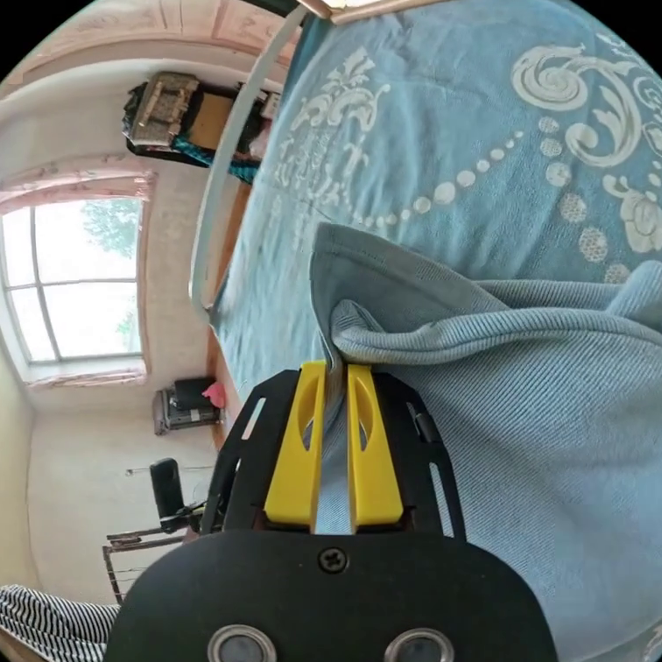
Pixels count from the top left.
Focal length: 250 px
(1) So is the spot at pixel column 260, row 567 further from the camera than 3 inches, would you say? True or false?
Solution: False
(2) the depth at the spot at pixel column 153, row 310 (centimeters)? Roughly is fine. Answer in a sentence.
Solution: The spot at pixel column 153, row 310 has a depth from the camera of 372 centimeters.
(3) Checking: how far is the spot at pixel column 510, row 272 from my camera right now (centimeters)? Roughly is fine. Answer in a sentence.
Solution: The camera is separated from the spot at pixel column 510, row 272 by 20 centimeters.
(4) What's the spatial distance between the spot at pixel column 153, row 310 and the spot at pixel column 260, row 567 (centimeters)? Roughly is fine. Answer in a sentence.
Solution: The straight-line distance between the spot at pixel column 153, row 310 and the spot at pixel column 260, row 567 is 481 centimeters.
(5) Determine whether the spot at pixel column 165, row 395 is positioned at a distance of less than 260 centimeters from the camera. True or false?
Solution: False
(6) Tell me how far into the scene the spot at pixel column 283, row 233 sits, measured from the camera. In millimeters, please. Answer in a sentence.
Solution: In this image, the depth of the spot at pixel column 283, row 233 is roughly 585 millimeters.
